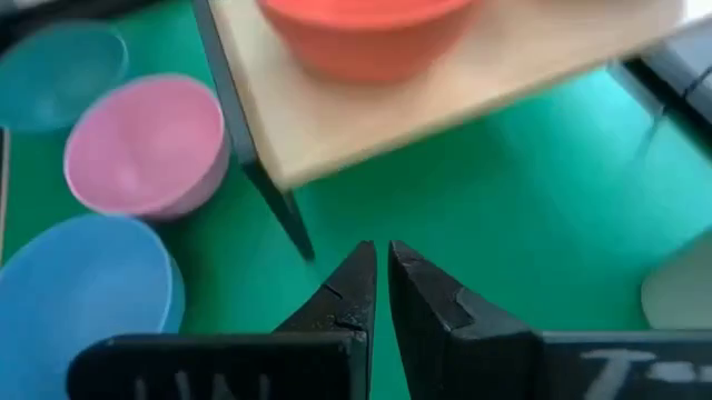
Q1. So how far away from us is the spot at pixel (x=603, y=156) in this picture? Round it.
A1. 0.36m

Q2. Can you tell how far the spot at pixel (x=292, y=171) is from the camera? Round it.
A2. 0.22m

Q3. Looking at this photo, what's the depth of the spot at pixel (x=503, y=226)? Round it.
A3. 0.34m

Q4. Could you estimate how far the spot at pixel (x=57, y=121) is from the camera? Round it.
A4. 0.42m

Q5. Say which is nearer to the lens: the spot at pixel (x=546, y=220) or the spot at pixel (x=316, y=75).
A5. The spot at pixel (x=316, y=75)

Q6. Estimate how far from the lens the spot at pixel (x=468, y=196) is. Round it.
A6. 0.36m

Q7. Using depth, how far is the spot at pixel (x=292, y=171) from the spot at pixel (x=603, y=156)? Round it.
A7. 0.32m

